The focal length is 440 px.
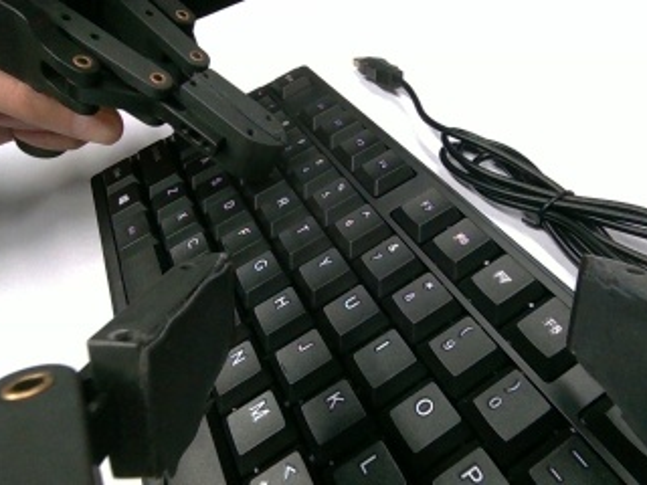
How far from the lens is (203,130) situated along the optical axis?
16.6 cm

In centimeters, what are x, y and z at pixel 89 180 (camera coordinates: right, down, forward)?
(-11.9, -3.2, 23.3)

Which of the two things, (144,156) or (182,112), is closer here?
(182,112)

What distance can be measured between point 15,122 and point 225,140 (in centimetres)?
9.7

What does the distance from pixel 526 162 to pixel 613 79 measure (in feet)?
0.265

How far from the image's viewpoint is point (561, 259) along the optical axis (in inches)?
5.75

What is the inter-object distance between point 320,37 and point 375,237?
0.683 feet

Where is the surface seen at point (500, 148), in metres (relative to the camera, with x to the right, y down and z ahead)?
(0.075, -0.040, 0.179)

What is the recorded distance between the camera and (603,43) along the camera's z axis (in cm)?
22.0

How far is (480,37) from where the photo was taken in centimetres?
25.3

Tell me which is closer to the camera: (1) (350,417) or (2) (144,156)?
(1) (350,417)

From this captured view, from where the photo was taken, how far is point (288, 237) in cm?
16.0

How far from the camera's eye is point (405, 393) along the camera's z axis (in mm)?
115

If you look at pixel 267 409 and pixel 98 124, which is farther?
pixel 98 124

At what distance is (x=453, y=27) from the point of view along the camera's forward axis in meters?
0.269

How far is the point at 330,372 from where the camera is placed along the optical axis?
12.3 cm

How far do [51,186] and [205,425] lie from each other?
0.202 meters
